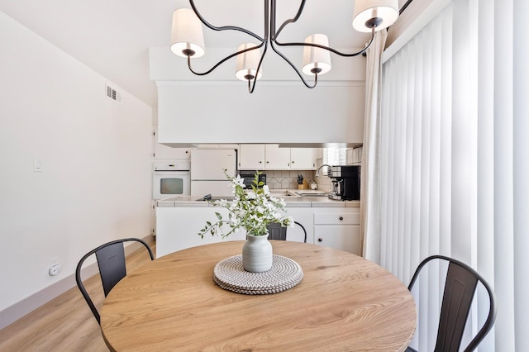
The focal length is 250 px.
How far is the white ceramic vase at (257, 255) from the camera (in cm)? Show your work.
Edges: (257, 235), (257, 272)
Actual size ≈ 15.7 cm
Size in pixels = 272 - 235 = 37 px
Distance from the camera = focal length * actual size / size in pixels = 250 * 15.7 / 37 = 106.1 cm
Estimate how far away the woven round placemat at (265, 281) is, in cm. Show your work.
Edges: (213, 274), (303, 274)
Actual size ≈ 36.4 cm
Size in pixels = 303 - 213 = 90 px
Distance from the camera = focal length * actual size / size in pixels = 250 * 36.4 / 90 = 101.1 cm
